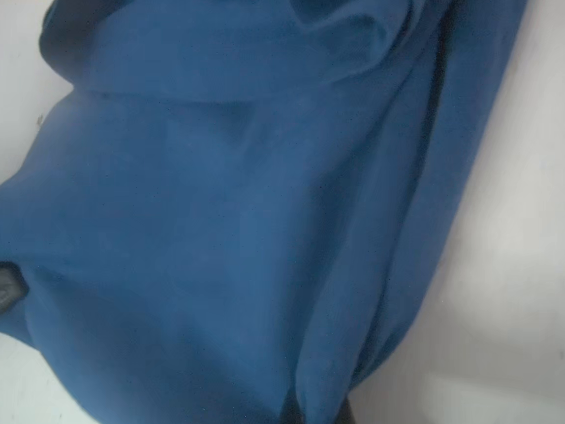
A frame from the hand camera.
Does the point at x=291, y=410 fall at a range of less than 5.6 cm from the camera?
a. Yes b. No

b. No

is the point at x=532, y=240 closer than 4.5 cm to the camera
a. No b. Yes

a. No

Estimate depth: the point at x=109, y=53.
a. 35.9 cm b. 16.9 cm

b. 16.9 cm

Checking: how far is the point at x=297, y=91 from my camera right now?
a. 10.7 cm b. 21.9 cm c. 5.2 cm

a. 10.7 cm

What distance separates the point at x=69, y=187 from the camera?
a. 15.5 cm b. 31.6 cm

a. 15.5 cm

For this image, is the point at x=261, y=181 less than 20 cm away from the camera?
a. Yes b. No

a. Yes

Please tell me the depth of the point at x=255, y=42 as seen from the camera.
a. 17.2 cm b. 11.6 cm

b. 11.6 cm

